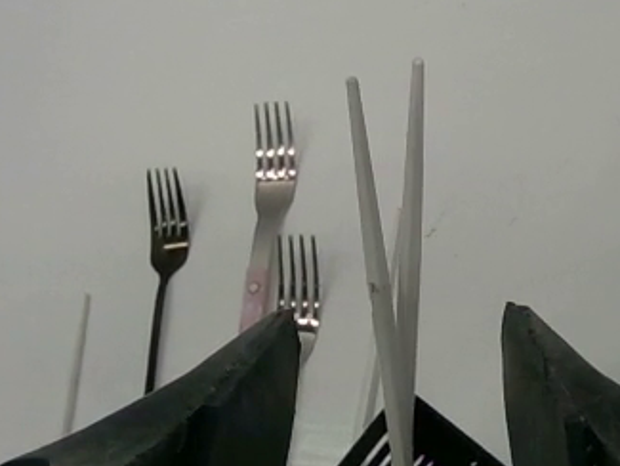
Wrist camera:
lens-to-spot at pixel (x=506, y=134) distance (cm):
41.6
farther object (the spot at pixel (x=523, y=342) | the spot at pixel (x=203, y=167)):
spot at pixel (x=203, y=167)
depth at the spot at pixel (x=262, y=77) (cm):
48.8
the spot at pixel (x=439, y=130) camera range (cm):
43.1
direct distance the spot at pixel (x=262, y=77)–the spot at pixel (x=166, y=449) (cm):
42.3
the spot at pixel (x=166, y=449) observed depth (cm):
8.4
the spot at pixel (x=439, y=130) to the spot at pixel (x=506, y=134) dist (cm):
3.9
